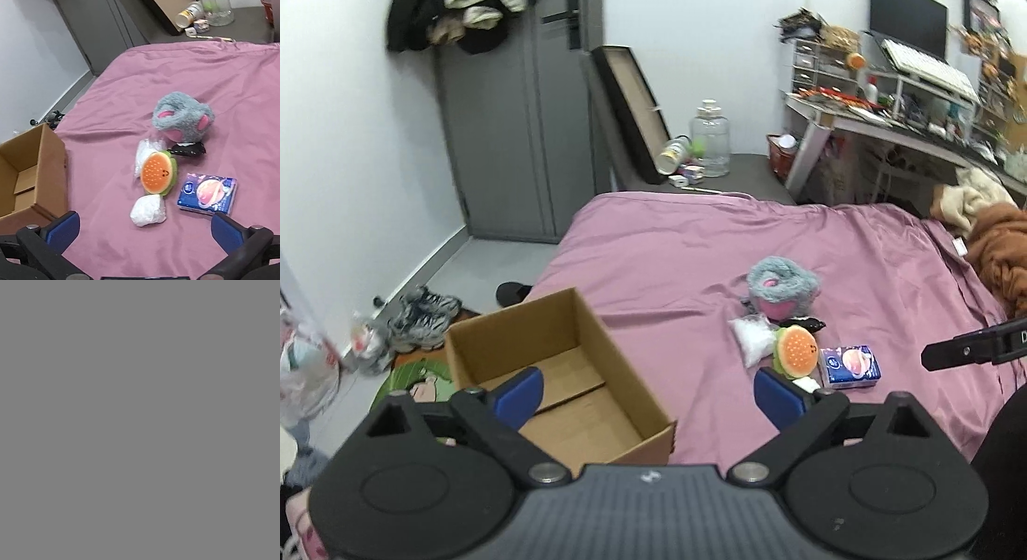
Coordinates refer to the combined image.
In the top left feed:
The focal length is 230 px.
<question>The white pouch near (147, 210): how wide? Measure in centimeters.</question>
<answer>about 5.1 centimeters</answer>
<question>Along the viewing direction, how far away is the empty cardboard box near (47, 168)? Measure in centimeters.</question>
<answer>about 37.8 centimeters</answer>
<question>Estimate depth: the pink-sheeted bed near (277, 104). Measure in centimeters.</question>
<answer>about 36.3 centimeters</answer>
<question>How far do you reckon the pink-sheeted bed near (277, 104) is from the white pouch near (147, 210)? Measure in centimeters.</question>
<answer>about 29.9 centimeters</answer>
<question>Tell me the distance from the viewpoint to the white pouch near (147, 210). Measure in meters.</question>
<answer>about 0.307 meters</answer>
